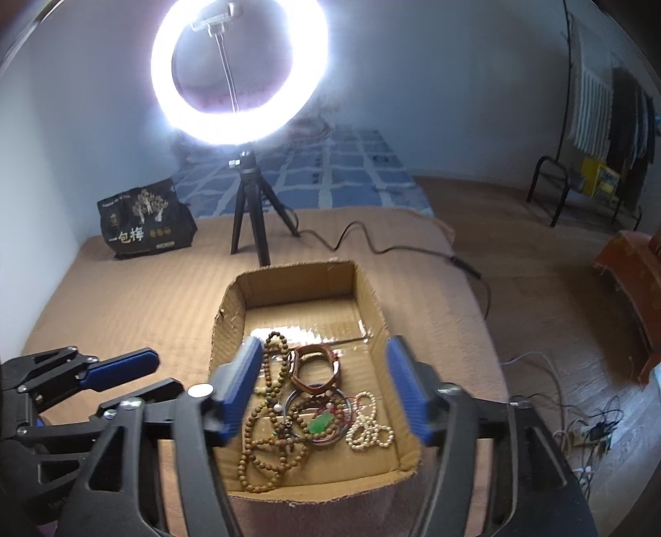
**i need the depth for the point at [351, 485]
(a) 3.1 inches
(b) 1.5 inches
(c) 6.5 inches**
(c) 6.5 inches

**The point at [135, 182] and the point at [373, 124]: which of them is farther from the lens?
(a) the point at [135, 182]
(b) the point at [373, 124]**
(b) the point at [373, 124]

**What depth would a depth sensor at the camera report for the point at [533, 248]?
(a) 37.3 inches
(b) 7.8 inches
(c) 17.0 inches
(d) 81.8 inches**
(a) 37.3 inches

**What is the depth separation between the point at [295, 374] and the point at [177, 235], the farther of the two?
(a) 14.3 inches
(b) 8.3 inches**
(b) 8.3 inches

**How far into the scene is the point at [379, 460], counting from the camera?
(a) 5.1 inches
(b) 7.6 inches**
(b) 7.6 inches

